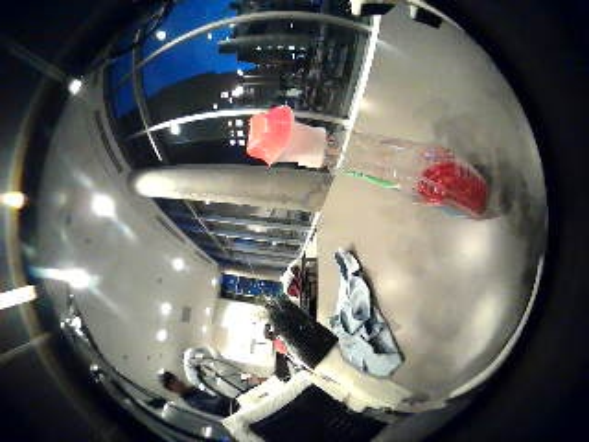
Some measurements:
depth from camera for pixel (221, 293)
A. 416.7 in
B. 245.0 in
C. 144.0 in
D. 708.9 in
B

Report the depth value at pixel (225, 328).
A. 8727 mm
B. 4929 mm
B

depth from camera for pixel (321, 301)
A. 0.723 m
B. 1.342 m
A

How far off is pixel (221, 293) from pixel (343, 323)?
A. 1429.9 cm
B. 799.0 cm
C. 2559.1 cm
B

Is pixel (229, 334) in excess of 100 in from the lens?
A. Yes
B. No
A

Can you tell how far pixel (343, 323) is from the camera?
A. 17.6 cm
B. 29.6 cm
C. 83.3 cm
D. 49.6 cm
B

